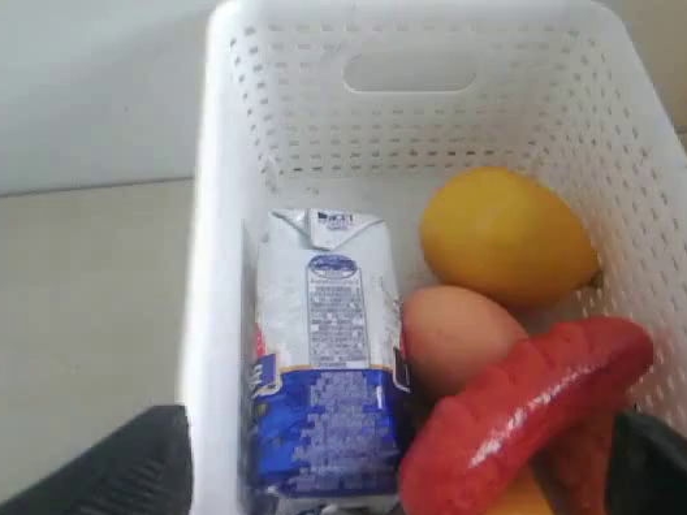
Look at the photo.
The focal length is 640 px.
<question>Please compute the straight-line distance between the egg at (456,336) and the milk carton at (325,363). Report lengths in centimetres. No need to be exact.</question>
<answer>5cm</answer>
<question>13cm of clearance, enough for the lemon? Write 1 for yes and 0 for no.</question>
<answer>1</answer>
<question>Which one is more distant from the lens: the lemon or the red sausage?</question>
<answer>the lemon</answer>
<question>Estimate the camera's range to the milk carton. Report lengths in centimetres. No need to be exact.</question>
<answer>19cm</answer>
